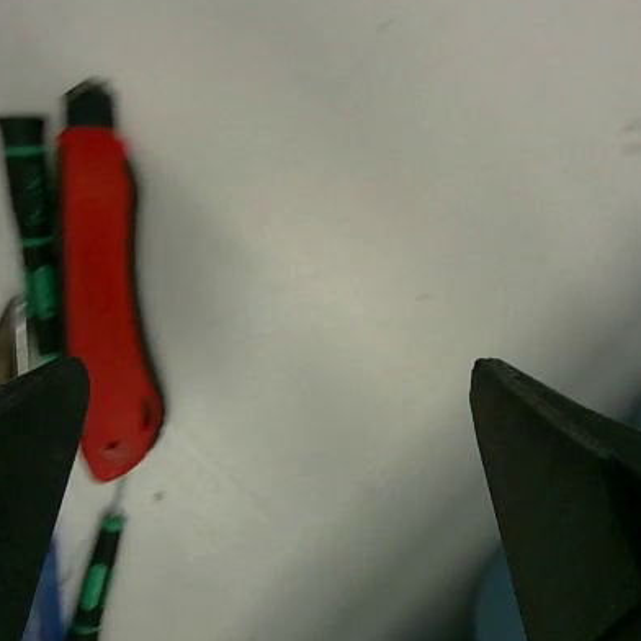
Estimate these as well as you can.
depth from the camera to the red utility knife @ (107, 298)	25.0 centimetres.
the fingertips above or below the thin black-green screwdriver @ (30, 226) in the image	Below.
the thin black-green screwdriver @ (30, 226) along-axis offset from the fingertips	9.4 centimetres.
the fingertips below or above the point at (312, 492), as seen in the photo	Above.
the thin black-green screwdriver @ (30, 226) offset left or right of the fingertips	Left by 9.8 centimetres.
